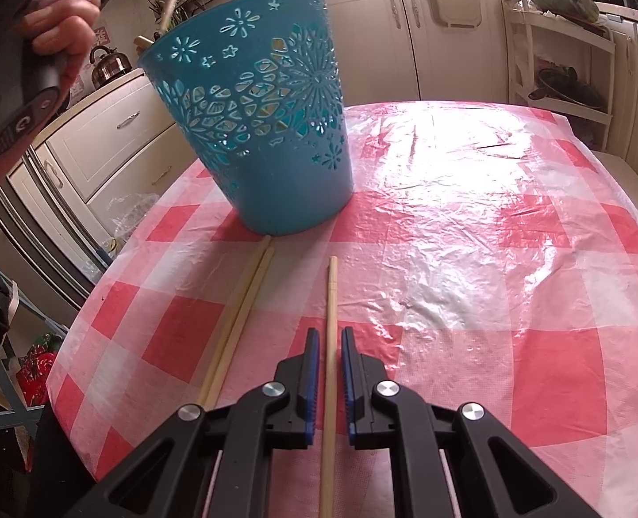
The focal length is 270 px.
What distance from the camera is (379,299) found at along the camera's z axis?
5.53 inches

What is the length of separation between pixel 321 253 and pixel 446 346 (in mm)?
97

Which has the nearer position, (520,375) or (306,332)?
(520,375)

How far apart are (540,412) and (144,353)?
234 mm

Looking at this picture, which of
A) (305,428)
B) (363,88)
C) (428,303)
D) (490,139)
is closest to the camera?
(305,428)

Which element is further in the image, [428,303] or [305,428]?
[428,303]

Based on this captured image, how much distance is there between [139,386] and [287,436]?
0.14 m

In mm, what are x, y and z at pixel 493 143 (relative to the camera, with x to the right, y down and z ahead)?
(171, -118, 212)

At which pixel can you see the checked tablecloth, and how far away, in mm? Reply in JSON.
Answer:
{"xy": [486, 249], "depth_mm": 139}

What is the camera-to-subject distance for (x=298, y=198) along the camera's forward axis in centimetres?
17.6

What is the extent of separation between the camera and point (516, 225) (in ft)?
0.47

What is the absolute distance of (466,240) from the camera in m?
0.15

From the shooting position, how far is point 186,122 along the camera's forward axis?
0.13 metres

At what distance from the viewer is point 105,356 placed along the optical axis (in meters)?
0.16

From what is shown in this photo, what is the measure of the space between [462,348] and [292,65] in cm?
16.2

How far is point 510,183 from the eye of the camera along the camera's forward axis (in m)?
0.17

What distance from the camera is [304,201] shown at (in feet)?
0.59

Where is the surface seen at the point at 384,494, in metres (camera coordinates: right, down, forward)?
(0.024, 0.092, 0.074)
